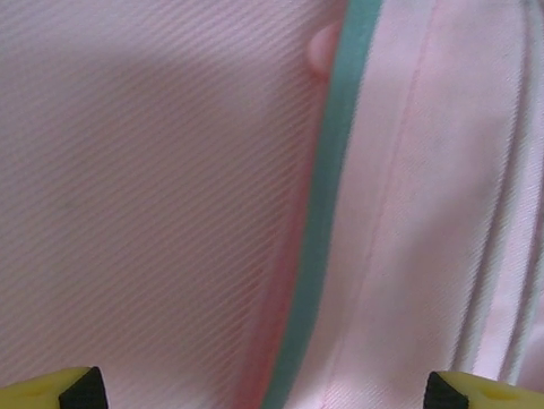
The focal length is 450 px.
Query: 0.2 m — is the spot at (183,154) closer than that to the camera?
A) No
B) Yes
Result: B)
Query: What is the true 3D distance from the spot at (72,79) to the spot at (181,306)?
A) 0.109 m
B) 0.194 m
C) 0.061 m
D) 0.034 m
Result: C)
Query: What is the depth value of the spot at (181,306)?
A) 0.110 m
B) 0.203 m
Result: A)
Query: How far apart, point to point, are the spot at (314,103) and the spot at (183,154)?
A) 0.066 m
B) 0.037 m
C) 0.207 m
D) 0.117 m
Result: B)
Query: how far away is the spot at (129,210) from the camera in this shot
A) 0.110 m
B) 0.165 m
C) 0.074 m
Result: A)
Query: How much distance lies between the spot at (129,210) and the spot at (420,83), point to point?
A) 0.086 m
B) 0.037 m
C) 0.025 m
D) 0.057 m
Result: A)
